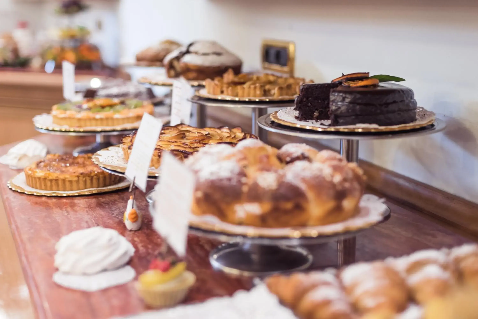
Prompt: How long is it, the white paper doily at (352, 224)? Give it in m. Leave out the unit.
Response: 0.27

Prompt: i need the depth for the braided bread at (275, 185)
Give it in m. Leave out the unit.
Response: 1.30

Prompt: From this vantage point, how far off is the white paper doily at (352, 224)? Give it in m. Leave out the unit.
Response: 1.31

Prompt: Need to know how long the metal pedestal stand at (349, 156) is before moving on. Give it in m. Leave out the unit.
Response: 0.30

Prompt: how long the apple tart at (187, 140) is? Give it in m. Leave out the unit.
Response: 0.26

